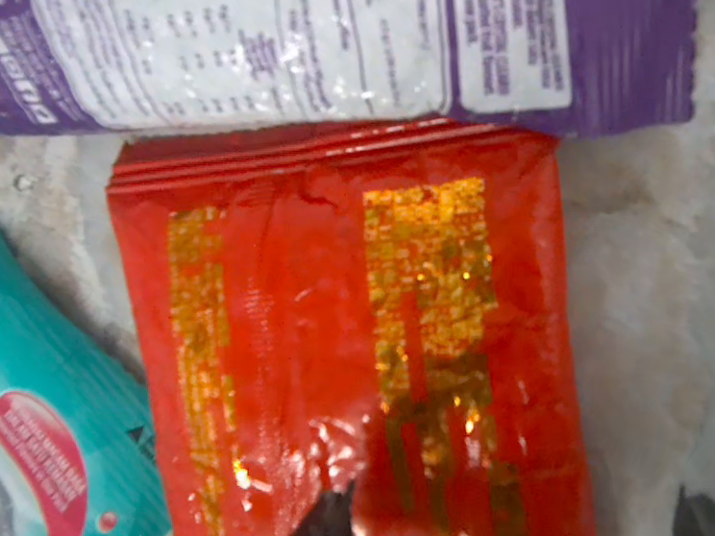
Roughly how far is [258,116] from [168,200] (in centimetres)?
3.3

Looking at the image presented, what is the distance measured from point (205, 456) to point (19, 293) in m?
0.06

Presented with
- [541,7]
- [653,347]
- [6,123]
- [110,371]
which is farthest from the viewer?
[110,371]

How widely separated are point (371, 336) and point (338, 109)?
0.111 feet

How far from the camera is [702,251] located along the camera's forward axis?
0.289 feet

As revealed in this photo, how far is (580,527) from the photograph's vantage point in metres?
0.10

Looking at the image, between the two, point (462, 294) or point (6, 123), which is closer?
point (462, 294)

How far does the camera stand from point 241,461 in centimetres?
12.0

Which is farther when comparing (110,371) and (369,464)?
(110,371)

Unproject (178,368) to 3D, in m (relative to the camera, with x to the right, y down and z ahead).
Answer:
(-0.028, 0.015, 0.124)

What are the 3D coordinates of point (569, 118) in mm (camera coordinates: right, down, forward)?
(28, -18, 80)

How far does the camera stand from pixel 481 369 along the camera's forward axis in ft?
0.32

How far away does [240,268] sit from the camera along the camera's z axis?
11.4cm

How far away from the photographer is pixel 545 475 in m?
0.10

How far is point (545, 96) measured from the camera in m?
0.08

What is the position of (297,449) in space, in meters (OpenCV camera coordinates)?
(-0.008, 0.026, 0.114)

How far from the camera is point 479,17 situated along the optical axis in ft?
0.25

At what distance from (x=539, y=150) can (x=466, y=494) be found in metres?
0.05

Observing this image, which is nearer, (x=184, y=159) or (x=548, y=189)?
(x=548, y=189)

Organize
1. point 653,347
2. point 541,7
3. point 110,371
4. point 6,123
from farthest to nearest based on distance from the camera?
point 110,371 > point 6,123 > point 653,347 > point 541,7

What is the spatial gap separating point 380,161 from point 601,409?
5.2 cm

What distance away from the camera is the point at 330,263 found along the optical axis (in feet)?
0.35
